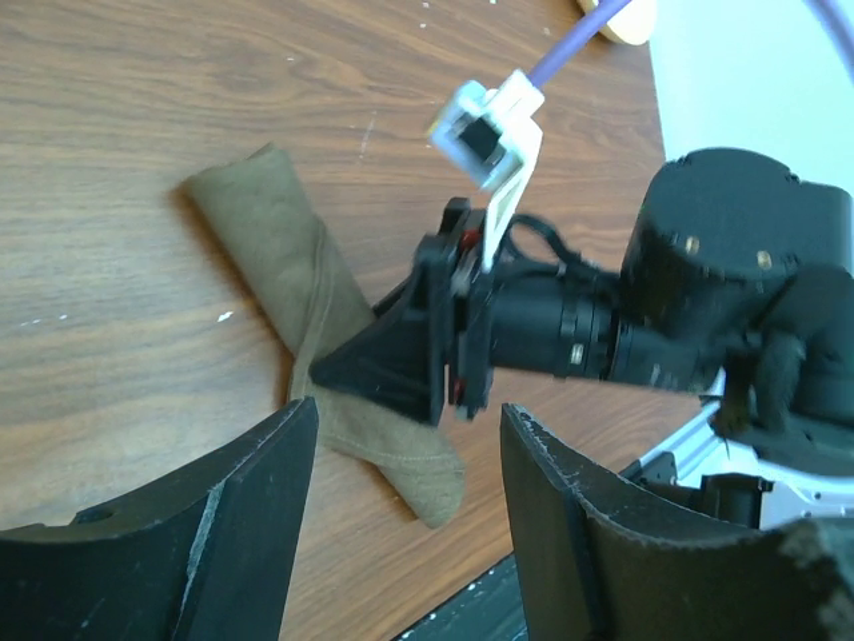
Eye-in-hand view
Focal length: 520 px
quick check: the thin olive-brown cloth napkin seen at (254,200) left or right of the tool tip
Answer in a sentence.
Compared with the jaws, the thin olive-brown cloth napkin is off to the left.

Does the TCP fall short of the thin olive-brown cloth napkin after 0.2m along its heading? True or false?
False

